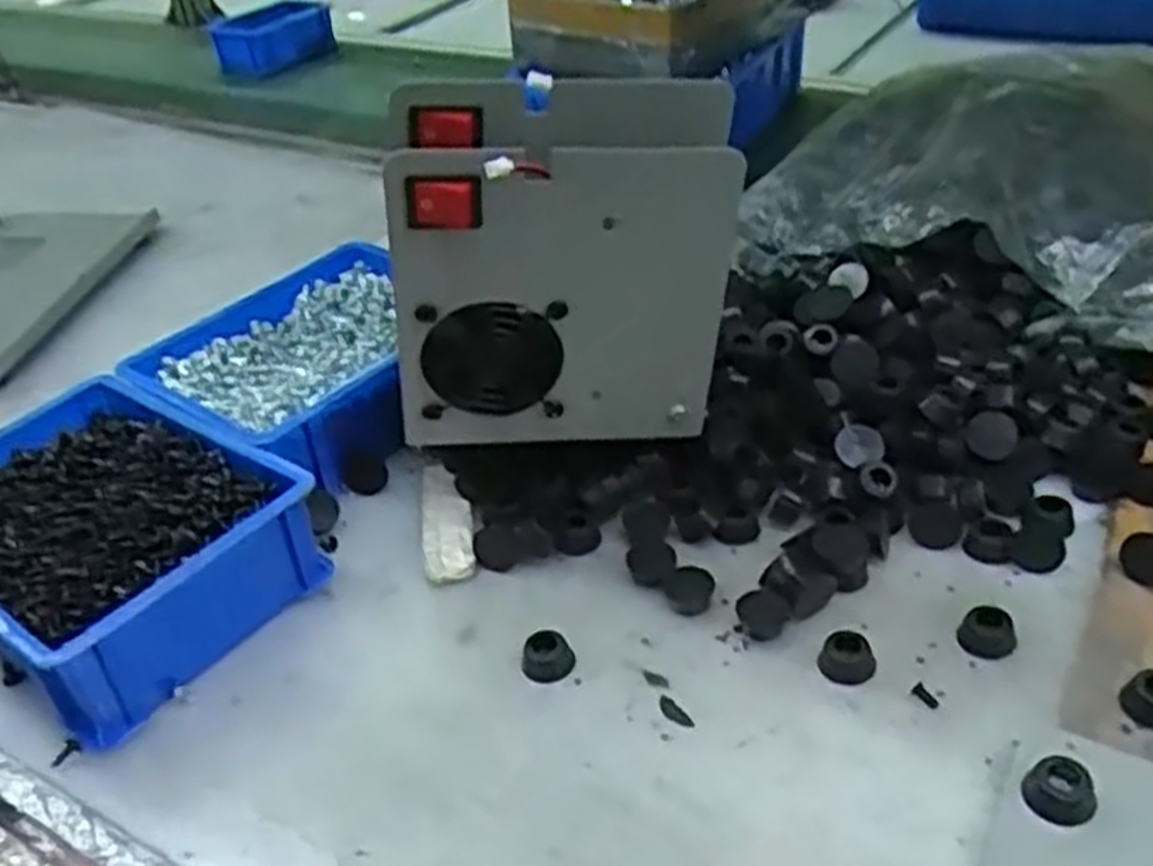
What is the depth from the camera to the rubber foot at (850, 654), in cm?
46.4
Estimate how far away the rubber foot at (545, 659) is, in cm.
47.5
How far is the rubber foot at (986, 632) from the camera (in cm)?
46.3
